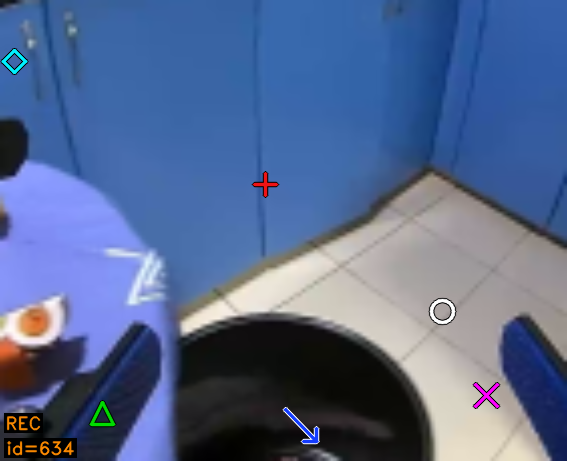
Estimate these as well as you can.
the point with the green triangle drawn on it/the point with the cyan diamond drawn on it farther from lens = The point with the cyan diamond drawn on it
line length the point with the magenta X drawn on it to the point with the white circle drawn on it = 0.254 m
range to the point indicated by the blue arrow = 0.479 m
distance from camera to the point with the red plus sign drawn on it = 0.997 m
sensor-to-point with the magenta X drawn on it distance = 0.856 m
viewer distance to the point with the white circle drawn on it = 1.049 m
